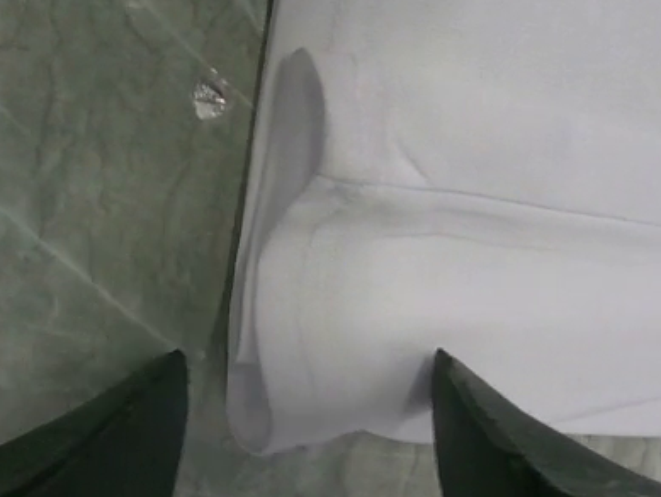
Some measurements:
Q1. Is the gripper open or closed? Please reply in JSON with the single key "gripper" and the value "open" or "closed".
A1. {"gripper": "open"}

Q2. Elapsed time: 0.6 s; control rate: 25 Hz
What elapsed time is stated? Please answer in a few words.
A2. 0.6 s

Q3. Distance of the surface at <488, 409> relative to the surface at <429, 147>, in centimeters?
A3. Approximately 6.9 cm.

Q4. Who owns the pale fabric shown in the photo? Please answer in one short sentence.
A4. The photo does not show who owns the fabric.

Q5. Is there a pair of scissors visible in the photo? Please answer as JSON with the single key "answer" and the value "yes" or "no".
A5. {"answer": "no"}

